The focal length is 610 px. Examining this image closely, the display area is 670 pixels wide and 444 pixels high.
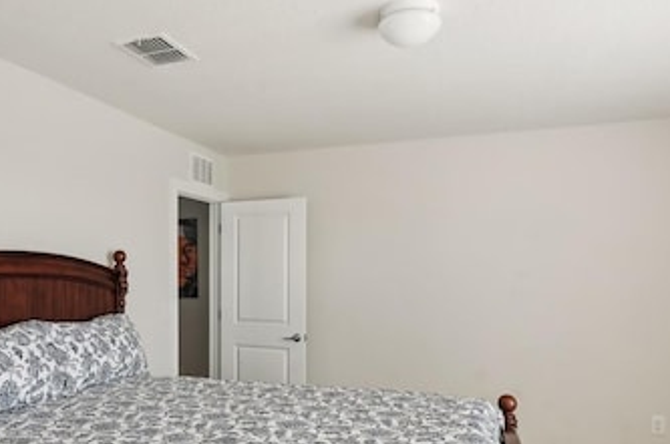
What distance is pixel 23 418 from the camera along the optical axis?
2.03 meters

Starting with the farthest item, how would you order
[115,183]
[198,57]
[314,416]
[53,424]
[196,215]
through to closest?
[196,215] → [115,183] → [198,57] → [314,416] → [53,424]

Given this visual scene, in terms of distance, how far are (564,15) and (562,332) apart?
8.18 feet

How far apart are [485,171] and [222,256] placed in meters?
2.08

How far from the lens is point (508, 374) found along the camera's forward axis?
176 inches

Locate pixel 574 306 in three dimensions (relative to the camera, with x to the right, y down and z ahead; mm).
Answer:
(1583, 592, 4401)

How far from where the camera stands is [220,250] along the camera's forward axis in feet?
16.1

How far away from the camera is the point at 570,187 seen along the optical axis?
446cm

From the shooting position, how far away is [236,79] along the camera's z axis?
10.3 ft

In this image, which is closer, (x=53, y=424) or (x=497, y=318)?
(x=53, y=424)

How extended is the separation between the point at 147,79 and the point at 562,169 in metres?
2.87

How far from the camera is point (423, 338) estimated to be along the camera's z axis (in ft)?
15.2

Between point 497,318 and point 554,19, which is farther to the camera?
point 497,318

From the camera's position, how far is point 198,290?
5.66m

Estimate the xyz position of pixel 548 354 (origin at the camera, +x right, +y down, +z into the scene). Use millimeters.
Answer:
(1438, 934, 4424)

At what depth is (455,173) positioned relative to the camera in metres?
4.66

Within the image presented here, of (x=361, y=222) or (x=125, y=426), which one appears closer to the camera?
(x=125, y=426)

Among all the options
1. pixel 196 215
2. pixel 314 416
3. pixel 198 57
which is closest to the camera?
pixel 314 416

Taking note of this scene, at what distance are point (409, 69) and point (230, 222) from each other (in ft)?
7.34

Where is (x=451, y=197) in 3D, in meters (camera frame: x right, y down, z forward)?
(0.82, -0.16, 4.65)

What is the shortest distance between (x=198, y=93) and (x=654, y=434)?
3.63m

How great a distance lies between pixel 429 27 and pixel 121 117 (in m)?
2.07

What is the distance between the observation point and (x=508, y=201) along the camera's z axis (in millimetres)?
4553
